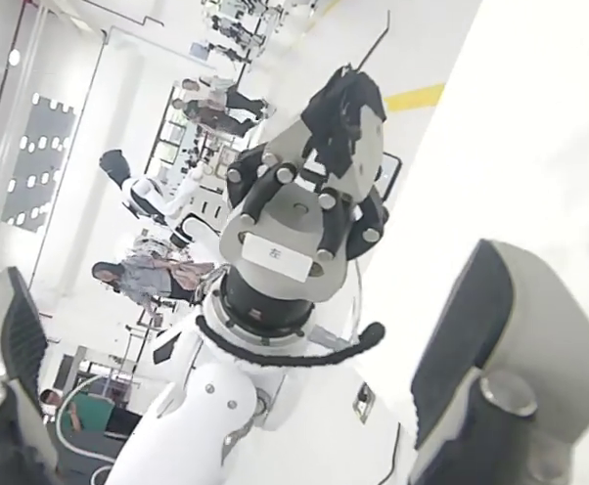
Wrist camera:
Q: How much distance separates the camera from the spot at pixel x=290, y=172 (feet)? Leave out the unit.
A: 0.7
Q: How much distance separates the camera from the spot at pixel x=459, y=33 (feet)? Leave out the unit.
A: 7.0
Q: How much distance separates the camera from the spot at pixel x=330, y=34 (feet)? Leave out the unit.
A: 14.2
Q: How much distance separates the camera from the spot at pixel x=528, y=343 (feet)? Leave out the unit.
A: 0.3
